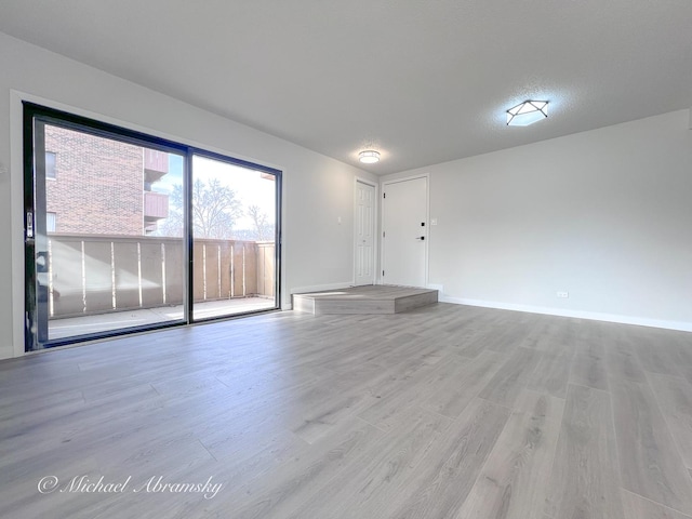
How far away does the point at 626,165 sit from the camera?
12.4ft

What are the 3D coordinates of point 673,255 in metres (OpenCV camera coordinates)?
(4.10, -0.05, 3.50)

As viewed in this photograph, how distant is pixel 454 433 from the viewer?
4.71ft

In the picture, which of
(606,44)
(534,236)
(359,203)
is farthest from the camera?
(359,203)

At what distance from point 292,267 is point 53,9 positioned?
3.48 metres

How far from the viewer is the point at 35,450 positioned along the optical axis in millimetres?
1278

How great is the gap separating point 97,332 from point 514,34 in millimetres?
4715

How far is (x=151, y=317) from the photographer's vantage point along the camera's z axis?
10.9 feet

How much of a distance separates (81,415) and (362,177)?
5478mm

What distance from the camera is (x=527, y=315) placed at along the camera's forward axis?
4.29 meters

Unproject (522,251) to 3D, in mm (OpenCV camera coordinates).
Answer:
(2902, -133, 4586)

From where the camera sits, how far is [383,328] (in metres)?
3.47

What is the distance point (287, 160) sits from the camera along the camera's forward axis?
14.8ft

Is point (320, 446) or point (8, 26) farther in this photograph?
point (8, 26)

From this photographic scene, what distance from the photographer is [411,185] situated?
233 inches

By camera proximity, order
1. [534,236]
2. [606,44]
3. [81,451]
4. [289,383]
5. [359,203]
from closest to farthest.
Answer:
1. [81,451]
2. [289,383]
3. [606,44]
4. [534,236]
5. [359,203]

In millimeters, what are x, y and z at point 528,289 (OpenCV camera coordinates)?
(2960, 483, 4539)

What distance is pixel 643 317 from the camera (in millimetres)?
3678

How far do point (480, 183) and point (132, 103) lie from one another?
512 centimetres

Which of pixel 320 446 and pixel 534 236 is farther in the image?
pixel 534 236

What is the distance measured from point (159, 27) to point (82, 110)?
120 centimetres

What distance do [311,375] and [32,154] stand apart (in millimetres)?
3135

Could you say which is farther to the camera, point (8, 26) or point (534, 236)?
point (534, 236)
